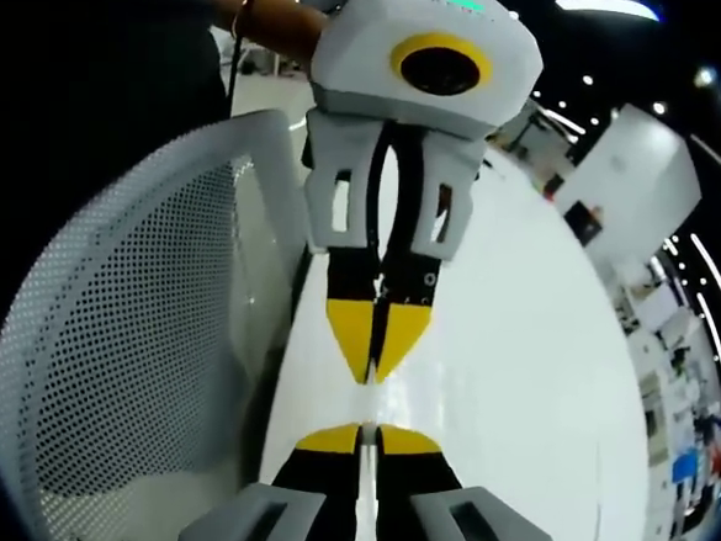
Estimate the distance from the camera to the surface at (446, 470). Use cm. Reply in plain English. Roughly 6.0 cm.
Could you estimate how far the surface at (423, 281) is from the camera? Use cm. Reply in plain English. 11.6 cm from the camera.
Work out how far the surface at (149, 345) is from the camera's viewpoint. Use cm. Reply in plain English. Looks like 12.4 cm.
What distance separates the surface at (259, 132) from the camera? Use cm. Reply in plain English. About 19.9 cm from the camera.
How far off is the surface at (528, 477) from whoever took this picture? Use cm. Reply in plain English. Estimated at 19.4 cm.
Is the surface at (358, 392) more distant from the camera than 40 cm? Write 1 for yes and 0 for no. 0
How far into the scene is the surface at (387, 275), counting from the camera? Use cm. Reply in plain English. It's roughly 11.6 cm from the lens.
